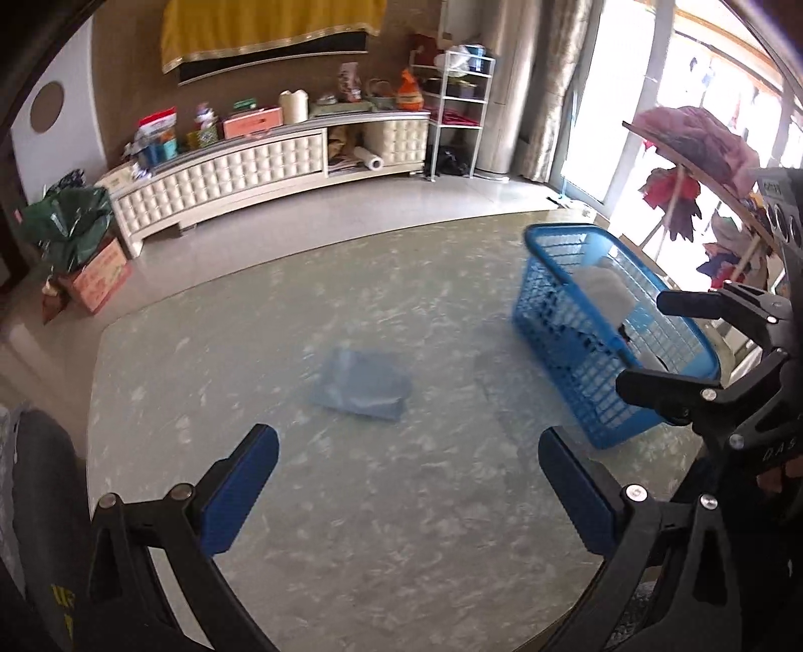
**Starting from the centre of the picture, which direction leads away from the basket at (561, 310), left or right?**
left

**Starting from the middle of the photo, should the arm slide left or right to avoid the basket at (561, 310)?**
left

